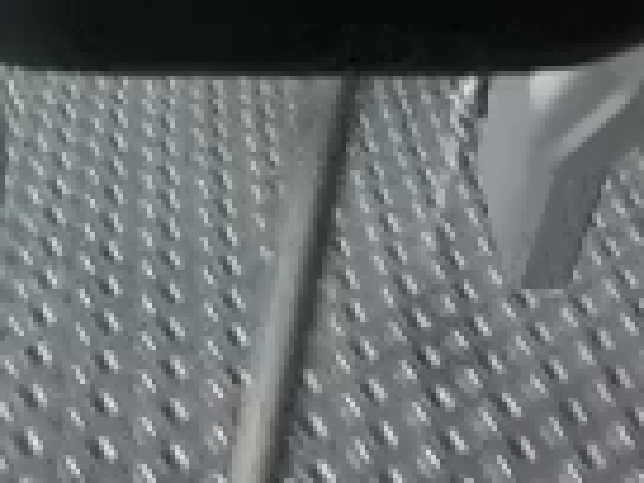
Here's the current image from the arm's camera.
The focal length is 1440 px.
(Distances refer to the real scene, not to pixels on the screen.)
d(point (267, 366), point (163, 220)) - 0.217 m
more distant: point (68, 239) or point (400, 139) - Point (400, 139)
sensor-to-point (267, 366) distance - 0.287 m
